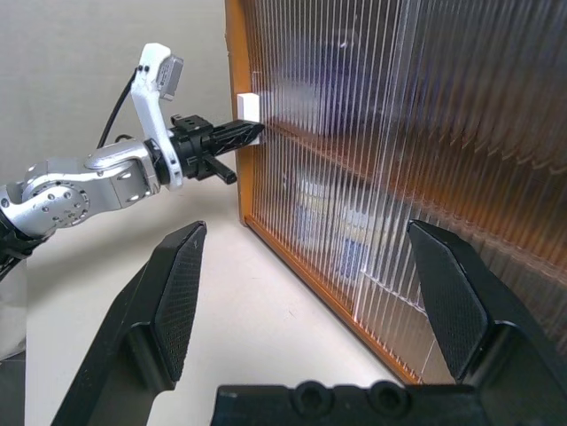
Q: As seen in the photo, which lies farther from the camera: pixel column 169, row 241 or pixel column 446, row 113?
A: pixel column 446, row 113
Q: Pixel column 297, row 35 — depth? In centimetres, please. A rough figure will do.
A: 27
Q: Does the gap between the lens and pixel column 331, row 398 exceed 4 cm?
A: Yes
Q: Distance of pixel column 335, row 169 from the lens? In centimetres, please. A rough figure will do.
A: 27
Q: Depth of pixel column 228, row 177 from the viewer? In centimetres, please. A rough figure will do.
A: 34
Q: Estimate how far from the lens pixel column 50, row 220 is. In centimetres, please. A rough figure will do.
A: 29
